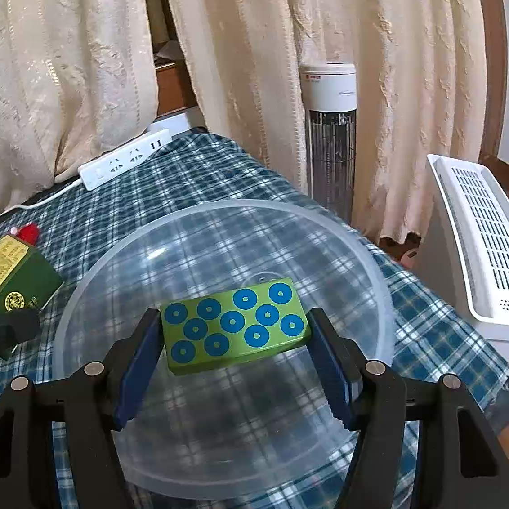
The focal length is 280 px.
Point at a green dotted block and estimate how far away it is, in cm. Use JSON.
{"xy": [221, 329], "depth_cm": 10.8}
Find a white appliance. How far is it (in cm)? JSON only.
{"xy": [458, 270], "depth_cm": 32.7}
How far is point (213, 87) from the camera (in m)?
0.513
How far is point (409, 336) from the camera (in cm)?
14.7
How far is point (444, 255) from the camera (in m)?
0.473
